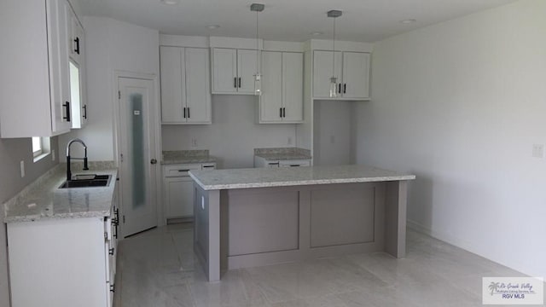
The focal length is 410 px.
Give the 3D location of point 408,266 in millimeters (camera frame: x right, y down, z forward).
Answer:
(1336, 1117, 4059)

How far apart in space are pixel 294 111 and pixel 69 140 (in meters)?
3.16

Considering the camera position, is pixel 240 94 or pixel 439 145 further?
pixel 240 94

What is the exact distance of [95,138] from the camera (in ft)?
15.4

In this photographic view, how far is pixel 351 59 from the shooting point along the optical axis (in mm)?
6164

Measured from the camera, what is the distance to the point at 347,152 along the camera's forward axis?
273 inches

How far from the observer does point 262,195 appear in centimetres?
400

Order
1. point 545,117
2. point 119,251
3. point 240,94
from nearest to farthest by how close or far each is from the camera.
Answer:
point 545,117 < point 119,251 < point 240,94

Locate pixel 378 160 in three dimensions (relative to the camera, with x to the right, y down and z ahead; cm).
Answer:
(158, 11, 617)

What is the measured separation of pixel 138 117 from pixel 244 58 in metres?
1.75

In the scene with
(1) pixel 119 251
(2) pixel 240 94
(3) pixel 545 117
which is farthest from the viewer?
(2) pixel 240 94

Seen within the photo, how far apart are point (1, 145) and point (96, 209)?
676 mm

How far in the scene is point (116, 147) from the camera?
15.7ft

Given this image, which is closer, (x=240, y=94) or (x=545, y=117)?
(x=545, y=117)

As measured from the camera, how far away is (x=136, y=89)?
5039 millimetres

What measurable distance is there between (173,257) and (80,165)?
4.95 ft

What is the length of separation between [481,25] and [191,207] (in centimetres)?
415

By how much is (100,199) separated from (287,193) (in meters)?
1.77

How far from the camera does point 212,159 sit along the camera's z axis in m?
5.97

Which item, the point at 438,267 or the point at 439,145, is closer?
the point at 438,267

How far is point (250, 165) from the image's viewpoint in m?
6.50

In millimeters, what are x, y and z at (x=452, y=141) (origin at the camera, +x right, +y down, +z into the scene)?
(2054, -141, 4699)

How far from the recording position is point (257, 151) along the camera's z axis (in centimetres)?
650
